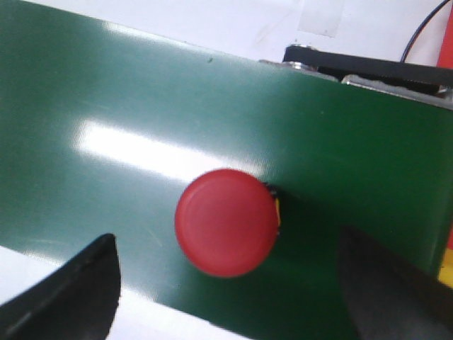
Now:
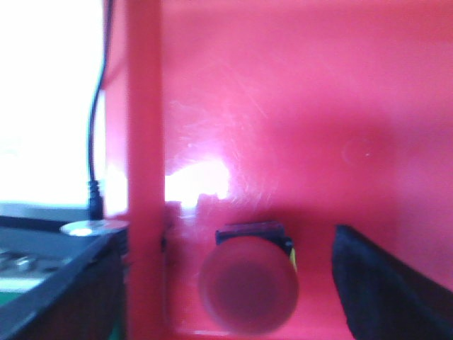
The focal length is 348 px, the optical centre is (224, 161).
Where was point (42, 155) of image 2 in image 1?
[348, 43]
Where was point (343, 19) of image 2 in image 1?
out of view
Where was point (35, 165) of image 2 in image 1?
[340, 49]
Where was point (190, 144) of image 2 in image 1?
out of view
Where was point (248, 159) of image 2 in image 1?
out of view
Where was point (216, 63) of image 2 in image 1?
out of view
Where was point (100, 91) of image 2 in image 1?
out of view
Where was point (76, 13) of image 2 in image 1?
out of view
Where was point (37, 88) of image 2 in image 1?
out of view
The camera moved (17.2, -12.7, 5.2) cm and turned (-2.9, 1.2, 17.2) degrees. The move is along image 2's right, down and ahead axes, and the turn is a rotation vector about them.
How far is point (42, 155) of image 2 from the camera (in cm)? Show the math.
Match in image 1: (348, 43)
Lens distortion: small
Without the rotation = (348, 43) rotated by (2.9, -1.2, -17.2) degrees = (299, -7)
Parallax in x = 299 - 42 = 257 px
Pixels from centre = 299 - 224 = 75 px
Depth = (focal length × move right - pixels from centre × move ahead) / parallax = (348 × 17.2 - 75 × 5.2) / 257 = (5985.6 - 390) / 257 = 5595.6 / 257 = 21.8 cm
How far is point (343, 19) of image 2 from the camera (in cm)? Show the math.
Match in image 1: out of view, so can't triangulate
Depth ≈ 19.9 cm
